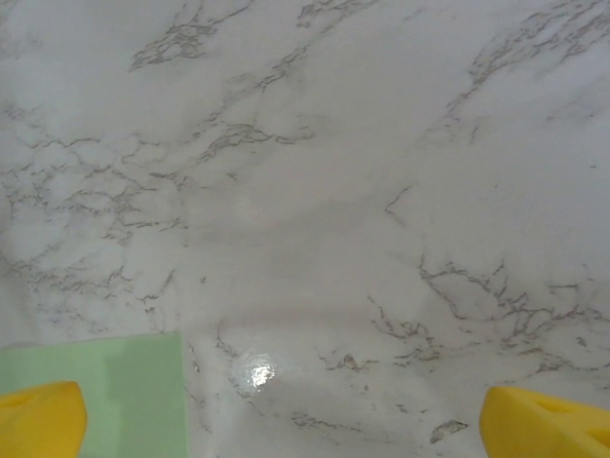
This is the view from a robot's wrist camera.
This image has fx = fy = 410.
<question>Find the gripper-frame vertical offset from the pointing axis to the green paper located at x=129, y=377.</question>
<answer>down 8 centimetres</answer>
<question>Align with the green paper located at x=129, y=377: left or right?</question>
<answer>left</answer>
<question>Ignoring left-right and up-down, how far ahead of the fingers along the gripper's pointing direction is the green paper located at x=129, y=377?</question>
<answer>10 centimetres</answer>
